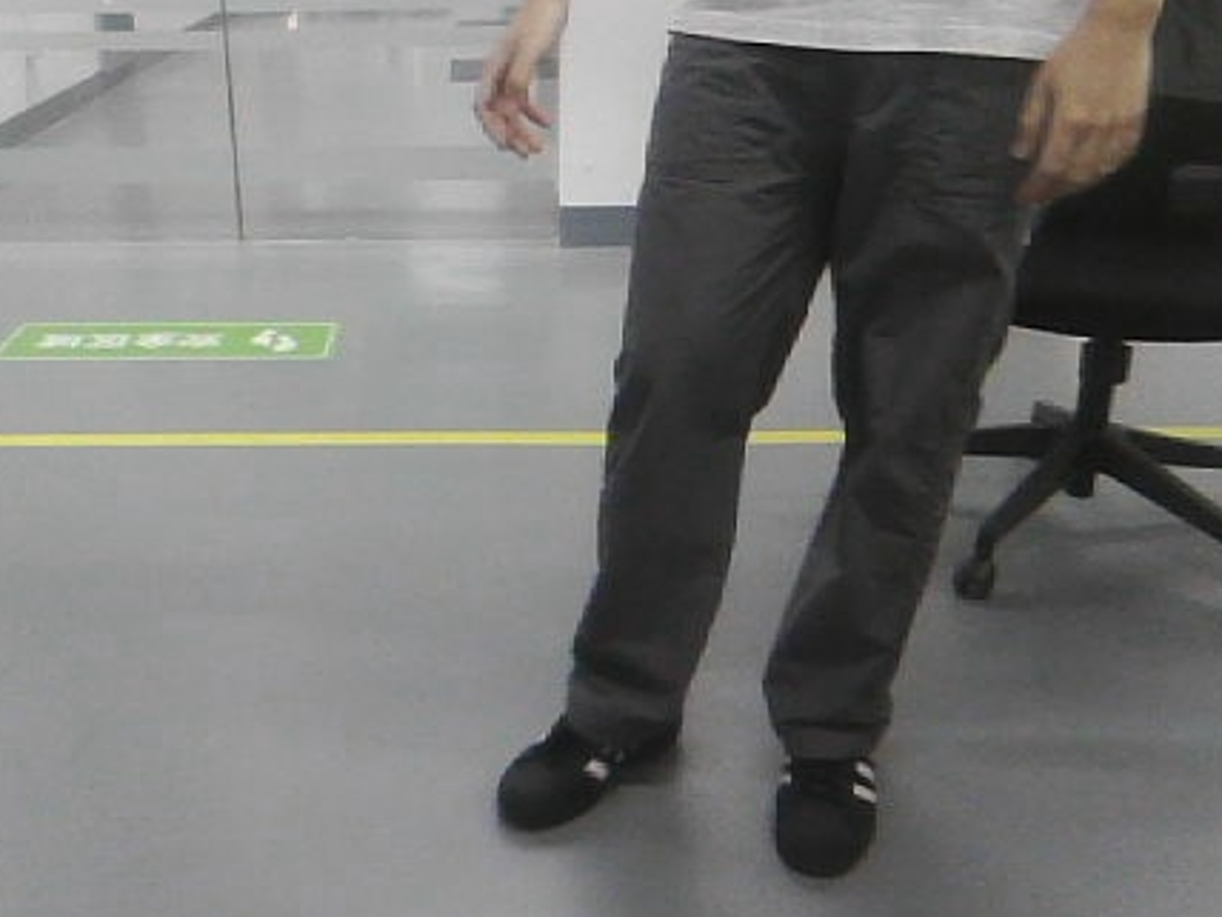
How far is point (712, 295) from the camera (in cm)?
134.1
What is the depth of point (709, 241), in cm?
133.6
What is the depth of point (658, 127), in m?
1.358
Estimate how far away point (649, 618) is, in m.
1.514
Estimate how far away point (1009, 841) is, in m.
1.501
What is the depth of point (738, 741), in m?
1.710
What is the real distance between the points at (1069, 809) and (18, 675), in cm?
131.0
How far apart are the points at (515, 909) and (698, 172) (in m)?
0.752
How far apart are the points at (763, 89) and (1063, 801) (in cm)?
84.4
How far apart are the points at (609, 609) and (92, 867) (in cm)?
62.1
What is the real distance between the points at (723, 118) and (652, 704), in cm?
61.6
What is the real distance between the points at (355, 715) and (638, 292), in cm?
69.6
